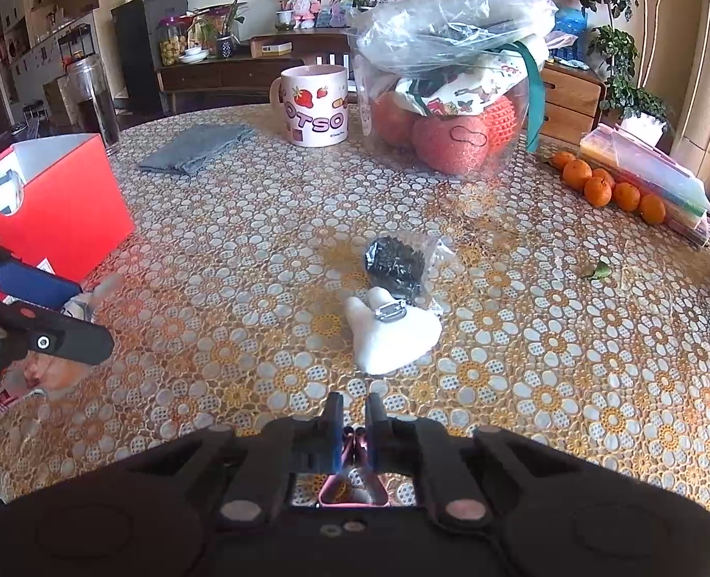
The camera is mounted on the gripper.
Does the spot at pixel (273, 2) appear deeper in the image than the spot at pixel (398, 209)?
Yep
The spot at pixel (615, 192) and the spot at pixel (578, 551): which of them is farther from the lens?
spot at pixel (615, 192)
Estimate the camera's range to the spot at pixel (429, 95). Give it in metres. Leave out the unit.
0.341
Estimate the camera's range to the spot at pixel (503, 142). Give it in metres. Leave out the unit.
0.379
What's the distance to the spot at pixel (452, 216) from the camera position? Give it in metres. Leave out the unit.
0.337
